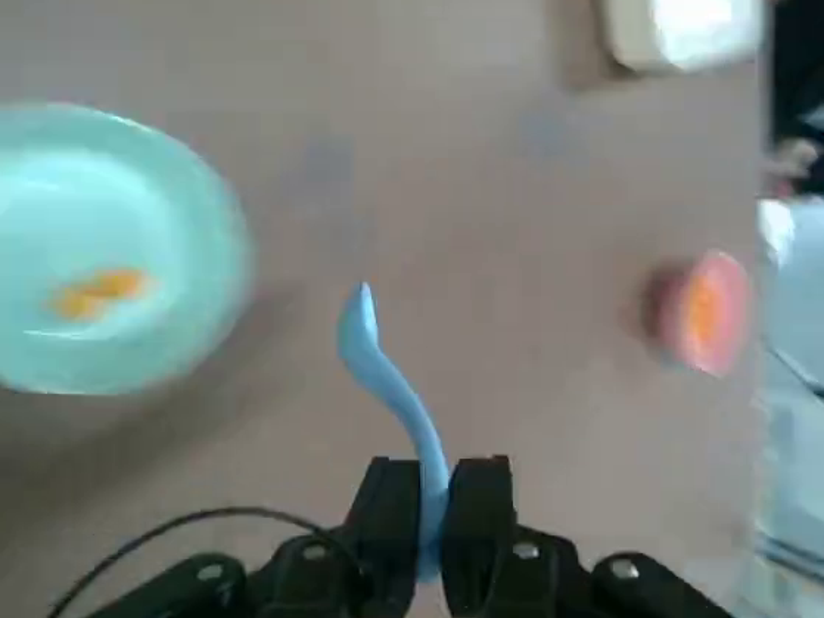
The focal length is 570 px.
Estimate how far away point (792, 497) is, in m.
2.802
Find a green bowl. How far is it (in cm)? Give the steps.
Pixel: (103, 192)
Opposite edges: (125, 120), (125, 391)
Size in pixels = 391 - 120 = 271 px
Actual size: about 11.9 cm
Distance = focal length * actual size / size in pixels = 570 * 11.9 / 271 = 25.0 cm
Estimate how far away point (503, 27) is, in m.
0.447
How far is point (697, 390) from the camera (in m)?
0.785
